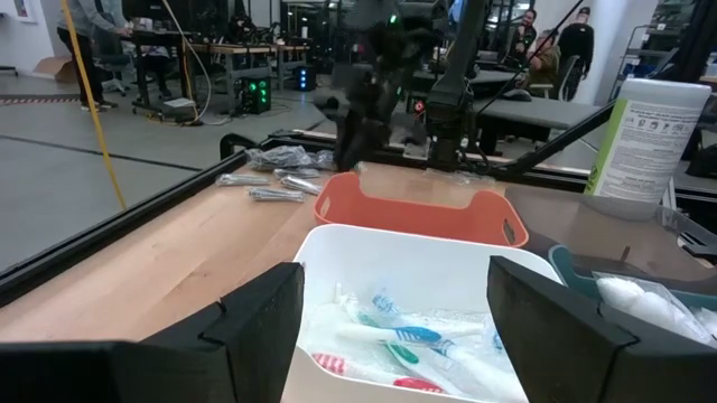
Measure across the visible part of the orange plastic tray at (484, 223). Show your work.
Real span ~ 21.1 cm
Edge pixels: (318, 196), (518, 219)
Apparent span = sqrt((518 - 318)**2 + (219 - 196)**2) = 201 px
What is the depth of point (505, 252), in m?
0.29
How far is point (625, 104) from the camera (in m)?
0.55
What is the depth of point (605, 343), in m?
0.06
